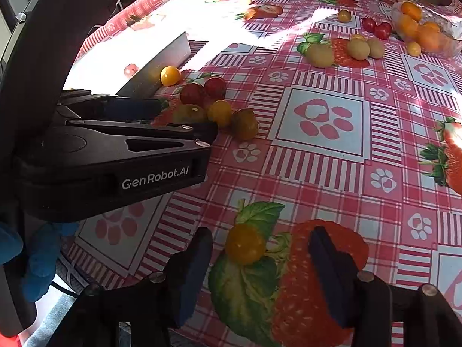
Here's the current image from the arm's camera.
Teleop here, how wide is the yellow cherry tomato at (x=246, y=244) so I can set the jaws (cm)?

2.1 cm

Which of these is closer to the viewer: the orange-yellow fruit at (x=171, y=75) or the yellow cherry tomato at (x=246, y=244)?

the yellow cherry tomato

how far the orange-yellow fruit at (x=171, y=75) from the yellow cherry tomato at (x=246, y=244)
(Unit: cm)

18.3 cm

